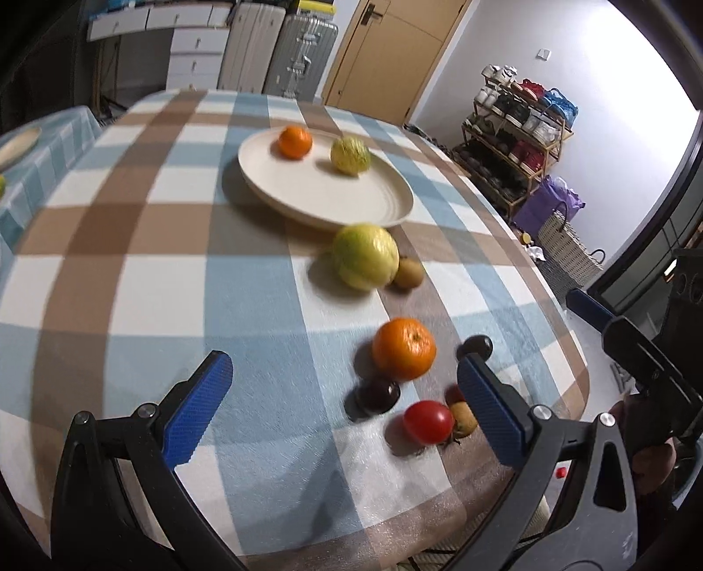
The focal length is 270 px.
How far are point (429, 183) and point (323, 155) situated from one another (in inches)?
7.67

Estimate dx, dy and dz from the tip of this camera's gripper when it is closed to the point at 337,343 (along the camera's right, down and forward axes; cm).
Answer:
(-0.4, 1.1, 4.7)

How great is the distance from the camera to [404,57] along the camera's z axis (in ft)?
6.15

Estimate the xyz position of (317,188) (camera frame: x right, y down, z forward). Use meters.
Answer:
(-0.030, -0.094, 0.283)

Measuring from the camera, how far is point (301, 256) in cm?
21.6

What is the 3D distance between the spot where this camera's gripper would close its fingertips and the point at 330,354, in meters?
0.04

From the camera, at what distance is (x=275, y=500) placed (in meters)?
0.10

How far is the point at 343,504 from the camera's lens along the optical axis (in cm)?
10.8

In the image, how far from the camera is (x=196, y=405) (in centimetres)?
7.5

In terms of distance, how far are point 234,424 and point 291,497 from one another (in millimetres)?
50

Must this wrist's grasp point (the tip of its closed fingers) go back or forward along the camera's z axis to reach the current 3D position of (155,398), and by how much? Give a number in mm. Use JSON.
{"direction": "back", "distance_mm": 20}

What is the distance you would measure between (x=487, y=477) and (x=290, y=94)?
6.440ft

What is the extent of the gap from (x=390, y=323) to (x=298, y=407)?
76mm

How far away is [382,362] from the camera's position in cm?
15.8

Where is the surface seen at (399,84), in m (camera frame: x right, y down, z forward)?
(0.535, -1.856, 2.116)

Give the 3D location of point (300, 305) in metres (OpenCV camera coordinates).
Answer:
(-0.030, 0.021, 0.187)

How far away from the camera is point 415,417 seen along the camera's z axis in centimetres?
13.6

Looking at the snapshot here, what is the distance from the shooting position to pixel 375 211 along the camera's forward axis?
11.53 inches

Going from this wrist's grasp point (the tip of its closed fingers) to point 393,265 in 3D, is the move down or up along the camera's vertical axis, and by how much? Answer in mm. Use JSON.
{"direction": "up", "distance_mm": 41}

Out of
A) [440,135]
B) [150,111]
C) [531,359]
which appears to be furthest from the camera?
[440,135]

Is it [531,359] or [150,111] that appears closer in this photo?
[531,359]

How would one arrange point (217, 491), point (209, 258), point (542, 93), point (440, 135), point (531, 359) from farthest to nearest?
point (440, 135)
point (542, 93)
point (531, 359)
point (209, 258)
point (217, 491)

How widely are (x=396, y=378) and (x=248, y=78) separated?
6.108 ft

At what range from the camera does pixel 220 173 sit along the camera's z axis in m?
0.25

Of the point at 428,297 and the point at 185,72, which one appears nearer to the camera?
the point at 428,297

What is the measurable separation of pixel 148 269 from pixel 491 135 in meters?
1.96
